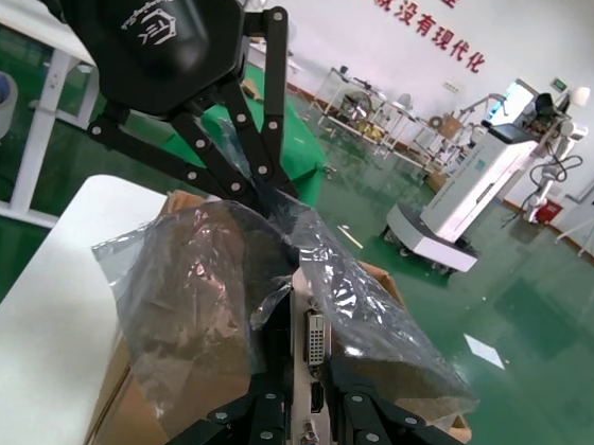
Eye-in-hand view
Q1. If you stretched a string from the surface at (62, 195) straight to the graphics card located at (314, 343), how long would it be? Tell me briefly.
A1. Around 1.94 m.

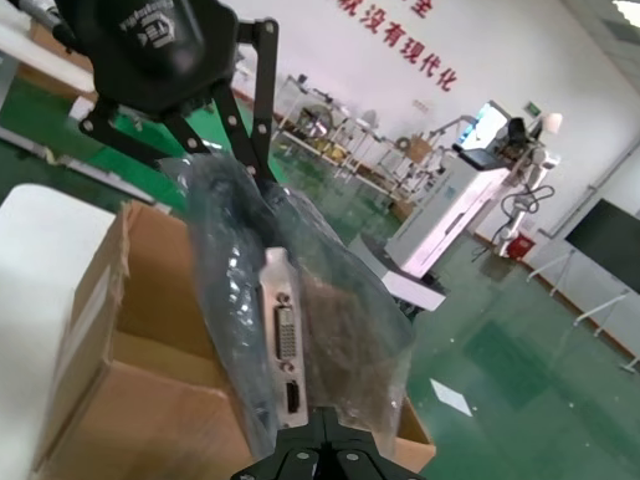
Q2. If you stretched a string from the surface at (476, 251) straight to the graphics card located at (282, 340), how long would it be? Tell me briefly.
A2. Around 6.91 m.

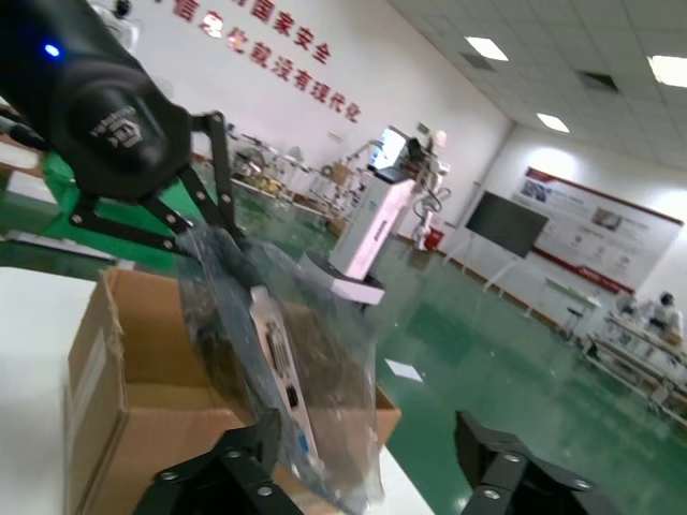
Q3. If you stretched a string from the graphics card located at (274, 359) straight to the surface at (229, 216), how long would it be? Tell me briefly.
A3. Around 0.10 m.

